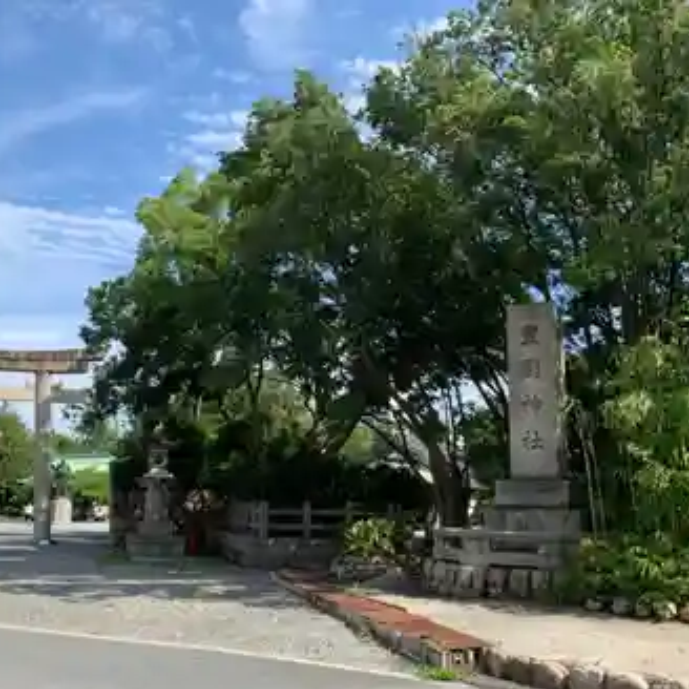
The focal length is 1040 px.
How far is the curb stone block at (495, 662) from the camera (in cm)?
806.2
